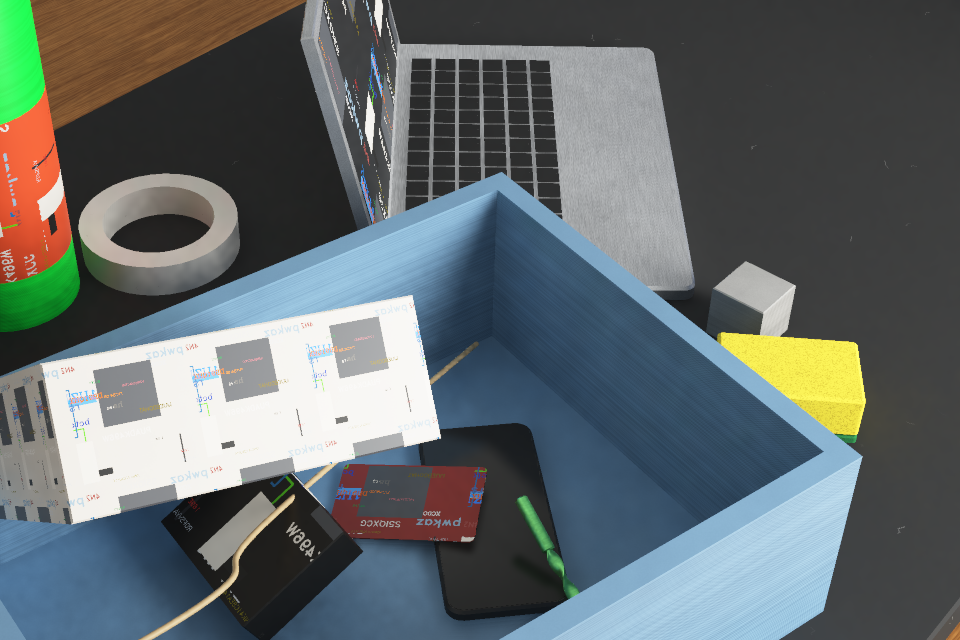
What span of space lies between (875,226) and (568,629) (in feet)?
1.777

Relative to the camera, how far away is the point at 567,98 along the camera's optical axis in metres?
1.244

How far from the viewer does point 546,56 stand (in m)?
1.291

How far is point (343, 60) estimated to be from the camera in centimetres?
102.6

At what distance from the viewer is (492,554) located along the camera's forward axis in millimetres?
884

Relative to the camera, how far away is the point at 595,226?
1.117 m

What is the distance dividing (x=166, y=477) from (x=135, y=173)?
1.845ft

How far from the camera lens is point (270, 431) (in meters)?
0.675

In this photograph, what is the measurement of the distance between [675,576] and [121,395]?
10.66 inches

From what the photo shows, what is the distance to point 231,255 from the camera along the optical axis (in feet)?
3.577

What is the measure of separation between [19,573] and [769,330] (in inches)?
19.09

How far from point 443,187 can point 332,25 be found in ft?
0.592

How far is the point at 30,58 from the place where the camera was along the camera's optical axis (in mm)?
942

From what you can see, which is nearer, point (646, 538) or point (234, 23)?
point (646, 538)

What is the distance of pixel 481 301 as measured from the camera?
101.2cm

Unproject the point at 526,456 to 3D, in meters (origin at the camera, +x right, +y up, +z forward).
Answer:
(0.028, -0.081, 0.943)

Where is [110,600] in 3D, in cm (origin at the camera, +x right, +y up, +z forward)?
(-20.1, -15.2, 86.3)

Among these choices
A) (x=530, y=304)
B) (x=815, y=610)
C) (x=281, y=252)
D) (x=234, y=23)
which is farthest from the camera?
(x=234, y=23)

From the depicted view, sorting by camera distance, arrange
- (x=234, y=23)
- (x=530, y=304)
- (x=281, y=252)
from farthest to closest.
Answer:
(x=234, y=23) > (x=281, y=252) > (x=530, y=304)

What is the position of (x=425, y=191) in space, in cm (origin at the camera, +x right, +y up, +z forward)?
(-3.9, 9.2, 114.2)

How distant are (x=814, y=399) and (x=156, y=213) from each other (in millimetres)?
484

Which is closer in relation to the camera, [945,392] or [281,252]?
[945,392]
